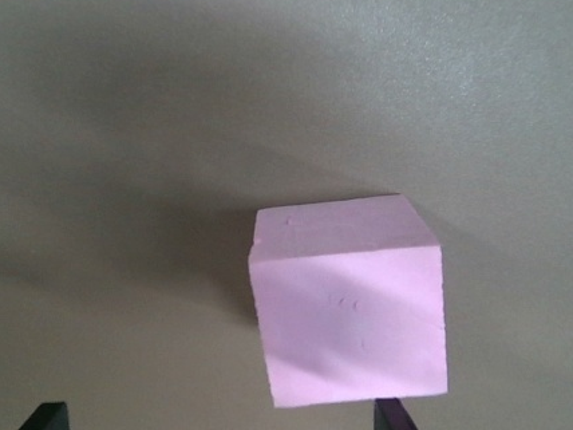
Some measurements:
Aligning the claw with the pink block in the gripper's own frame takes 4 cm right and 4 cm up.
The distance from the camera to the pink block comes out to 17 cm.
